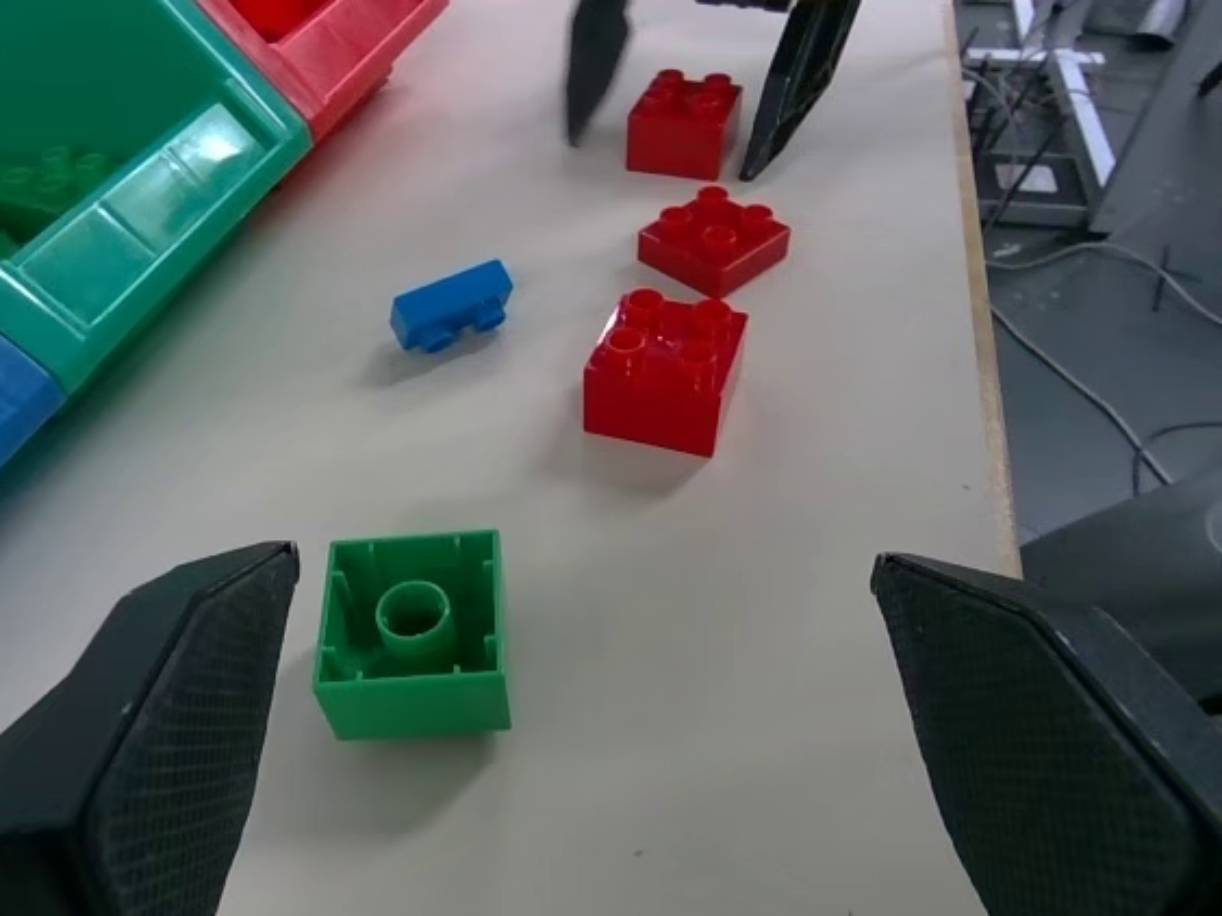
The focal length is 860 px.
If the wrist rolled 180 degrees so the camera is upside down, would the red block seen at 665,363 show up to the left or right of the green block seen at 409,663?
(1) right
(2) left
(2)
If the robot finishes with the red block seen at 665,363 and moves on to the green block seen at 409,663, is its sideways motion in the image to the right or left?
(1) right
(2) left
(2)
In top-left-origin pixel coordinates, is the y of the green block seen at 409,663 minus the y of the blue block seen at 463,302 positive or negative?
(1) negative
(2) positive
(2)
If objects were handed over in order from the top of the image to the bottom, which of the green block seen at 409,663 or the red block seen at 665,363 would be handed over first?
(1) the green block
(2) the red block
(2)
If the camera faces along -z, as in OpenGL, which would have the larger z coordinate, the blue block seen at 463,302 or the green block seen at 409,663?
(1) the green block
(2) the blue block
(1)
